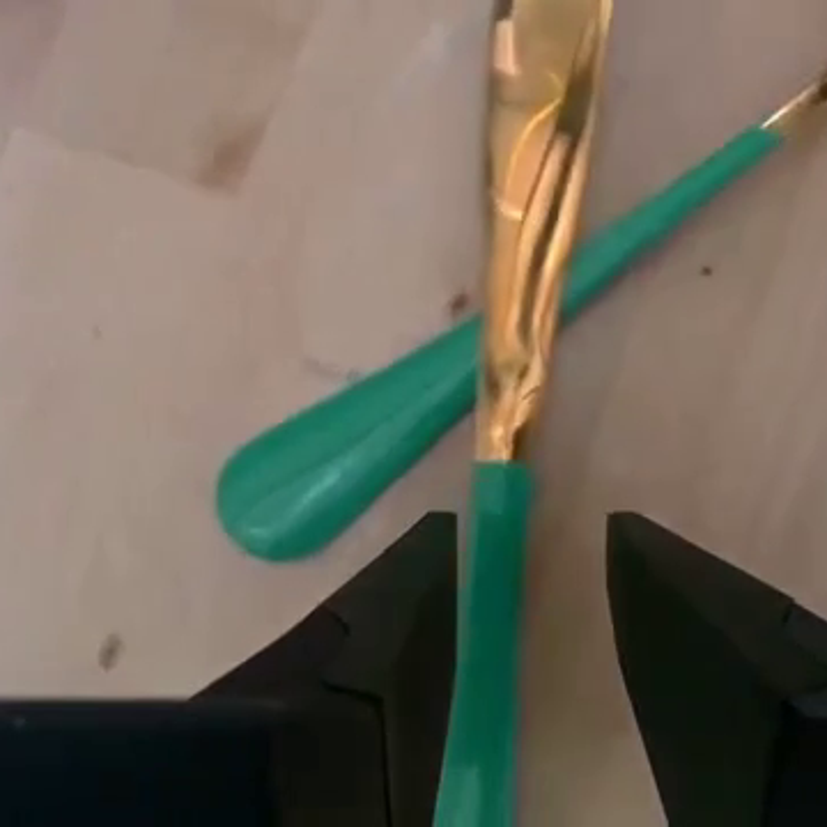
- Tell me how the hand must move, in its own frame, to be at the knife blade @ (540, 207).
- Right 0.1 centimeters; up 4.7 centimeters; forward 2.9 centimeters
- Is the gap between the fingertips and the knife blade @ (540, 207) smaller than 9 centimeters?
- Yes
